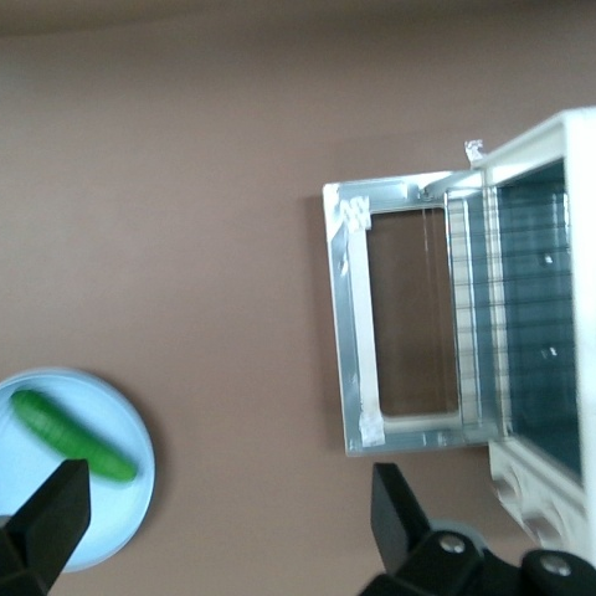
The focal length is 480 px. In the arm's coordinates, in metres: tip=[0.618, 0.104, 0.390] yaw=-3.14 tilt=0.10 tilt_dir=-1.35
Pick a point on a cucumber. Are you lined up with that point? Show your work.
Cucumber: pixel (50, 422)
Going straight down, the gripper lands at: (271, 333)
Error right in the picture ≈ -0.238 m
Error up in the picture ≈ -0.090 m
Picture right, in the arm's axes = (cos(yaw), sin(yaw)) = (cos(-3.14), sin(-3.14)) = (-1.000, -0.002)
Picture up, in the arm's axes = (-sin(yaw), cos(yaw)) = (0.002, -1.000)
Move = error right × picture right + error up × picture up = -0.238 × (-1.000, -0.002) + (-0.090) × (0.002, -1.000) = (0.238, 0.090) m
New position = tip + move = (0.618, 0.104) + (0.238, 0.090) = (0.856, 0.194) m
Distance to move = √(0.238² + 0.090²) = 0.254 m
Lined up (within 0.02 m)? 0.254 ≥ 0.02, so no
